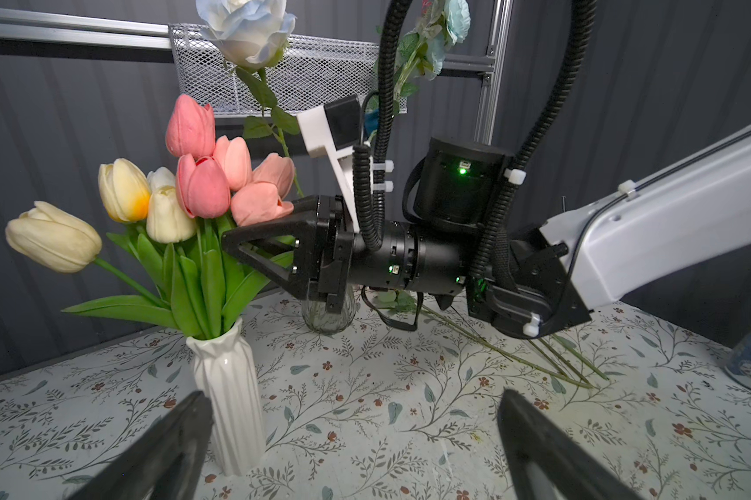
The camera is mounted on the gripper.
sideways alignment to the white ribbed vase near (229, 384): 4.7 inches to the left
end effector to the white ribbed vase near (229, 384) axial: 5.2 inches
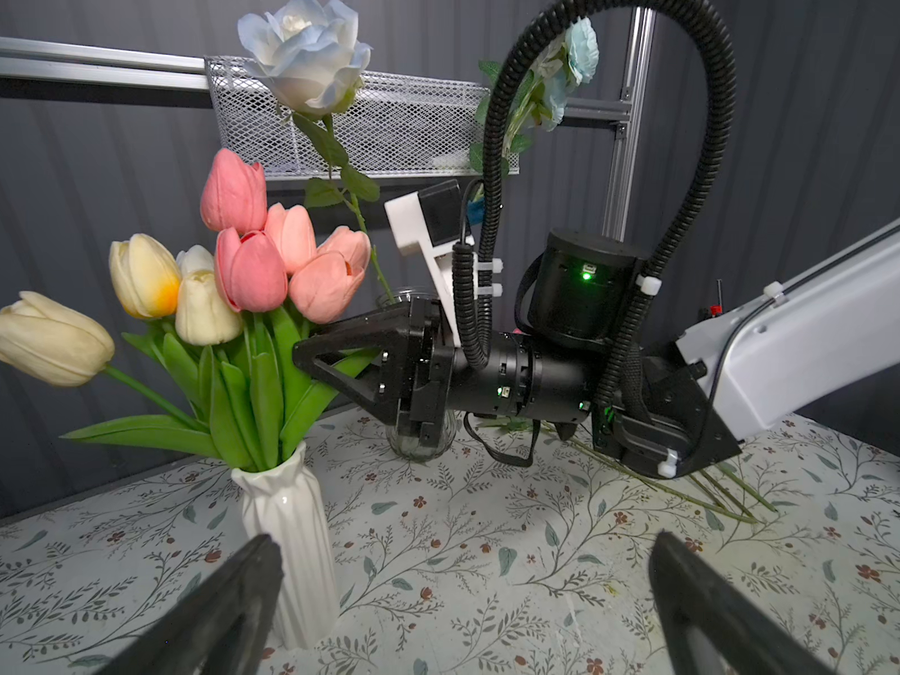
sideways alignment to the green stems near (266, 403): 4.9 inches to the left
end effector to the green stems near (266, 403) axial: 5.3 inches
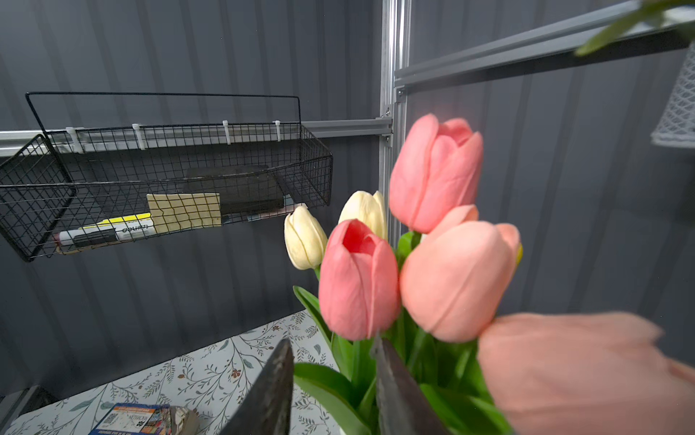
sideways alignment to the marker near (112, 229): 10.7 inches to the left
end effector to the blue packet near (132, 417) axial: 4.5 inches
